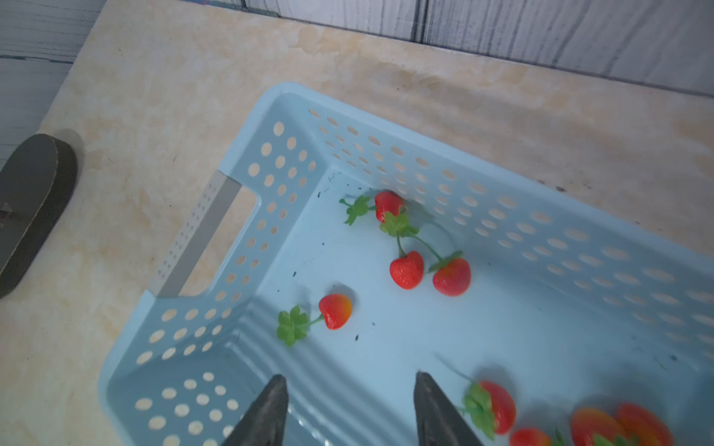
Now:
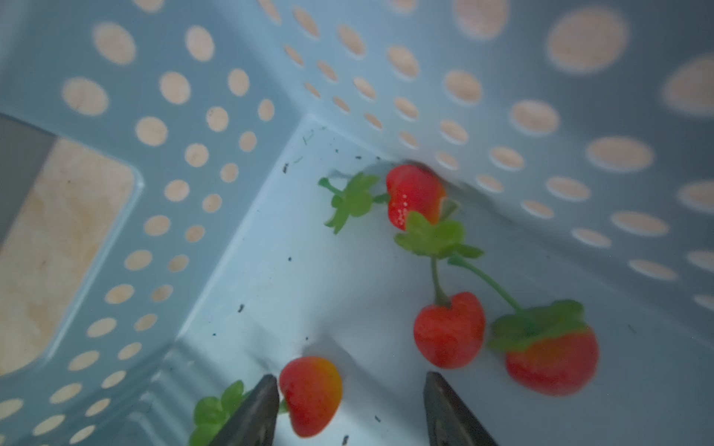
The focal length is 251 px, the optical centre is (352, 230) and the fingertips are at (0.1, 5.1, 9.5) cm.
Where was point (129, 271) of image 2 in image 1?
[246, 248]
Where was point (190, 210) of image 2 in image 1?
[274, 217]
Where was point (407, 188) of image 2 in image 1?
[384, 202]
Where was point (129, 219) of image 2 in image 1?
[253, 216]
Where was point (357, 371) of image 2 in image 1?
[360, 301]
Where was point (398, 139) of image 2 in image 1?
[379, 180]
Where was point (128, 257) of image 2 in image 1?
[247, 240]
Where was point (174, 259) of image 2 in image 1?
[263, 243]
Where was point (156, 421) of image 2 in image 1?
[242, 345]
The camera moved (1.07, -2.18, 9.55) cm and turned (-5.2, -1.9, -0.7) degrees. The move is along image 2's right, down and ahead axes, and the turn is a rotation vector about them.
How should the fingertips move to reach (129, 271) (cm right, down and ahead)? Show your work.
Match in image 1: (246, 248)
Lens distortion: small
With the camera's turn undone = (246, 248) rotated by (5.2, 1.9, 0.7) degrees = (256, 224)
Parallax in x = 256 − 129 = 127 px
Pixels from centre = 256 − 352 = -96 px
Depth = (focal length × move right − pixels from centre × move ahead) ÷ parallax = (251 × 1.07 − (-96) × 9.55) ÷ 127 = (268.57 − (-916.8)) ÷ 127 = 1185.37 ÷ 127 = 9.3 cm
Right of the camera = (x − centre x) × depth ÷ focal length = (129 − 352) × 9.3 ÷ 251 = -8.3 cm
Down from the camera = (y − centre y) × depth ÷ focal length = (271 − 230) × 9.3 ÷ 251 = 1.5 cm
Offset = (right, down, depth) − fingertips = (-8.3, 1.5, 9.3) − (0.1, 5.1, 9.5) = (-8.4, -3.6, -0.2) cm
Would the fingertips close on that exact spot? no
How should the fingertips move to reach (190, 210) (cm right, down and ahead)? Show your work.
Match in image 1: (274, 217)
Lens distortion: small
With the camera's turn undone = (274, 217) rotated by (5.2, 1.9, 0.7) degrees = (283, 193)
Parallax in x = 283 − 190 = 93 px
Pixels from centre = 283 − 352 = -69 px
Depth = (focal length × move right − pixels from centre × move ahead) ÷ parallax = (251 × 1.07 − (-69) × 9.55) ÷ 93 = (268.57 − (-658.95)) ÷ 93 = 927.52 ÷ 93 = 10.0 cm
Right of the camera = (x − centre x) × depth ÷ focal length = (190 − 352) × 10.0 ÷ 251 = -6.5 cm
Down from the camera = (y − centre y) × depth ÷ focal length = (210 − 230) × 10.0 ÷ 251 = -0.8 cm
Offset = (right, down, depth) − fingertips = (-6.5, -0.8, 10.0) − (0.1, 5.1, 9.5) = (-6.6, -5.9, 0.5) cm
Would the fingertips close on that exact spot? no
